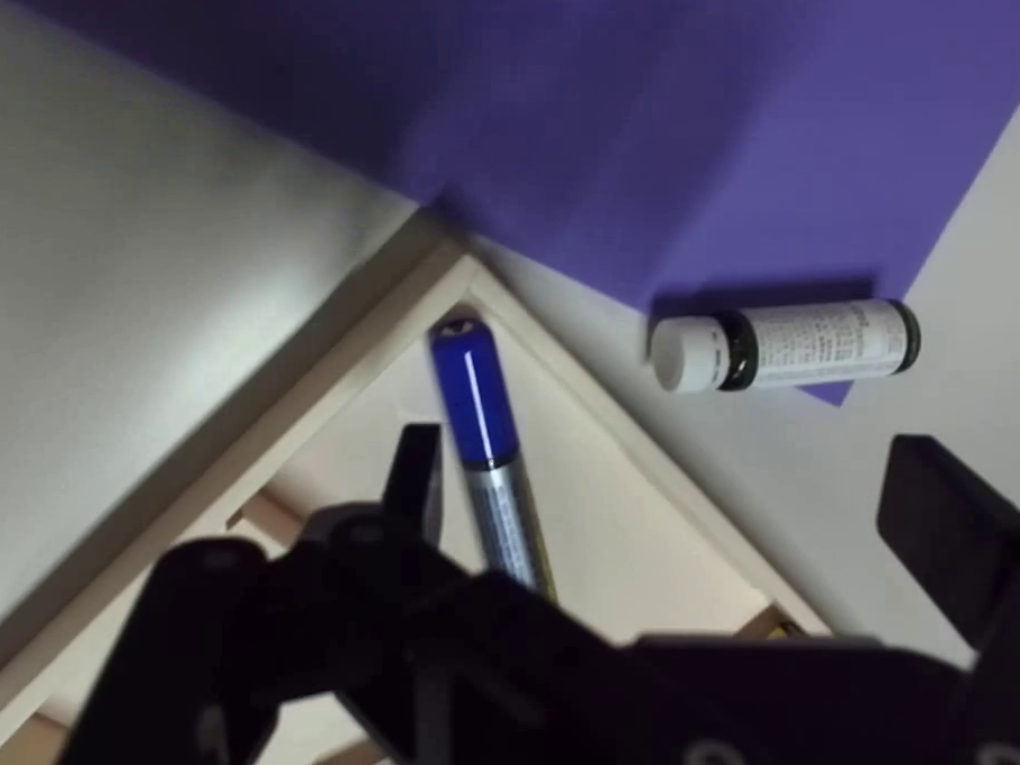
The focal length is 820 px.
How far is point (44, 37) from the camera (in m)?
0.179
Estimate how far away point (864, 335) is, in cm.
23.8
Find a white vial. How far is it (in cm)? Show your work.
Location: (790, 344)
Endpoints: (647, 358), (920, 334)
Apparent size = √((920 − 647)² + (358 − 334)²) = 274 px
Actual size ≈ 8.1 cm
Depth = focal length × actual size ÷ apparent size = 820 × 8.1 ÷ 274 = 24.2 cm
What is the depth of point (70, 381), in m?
0.204
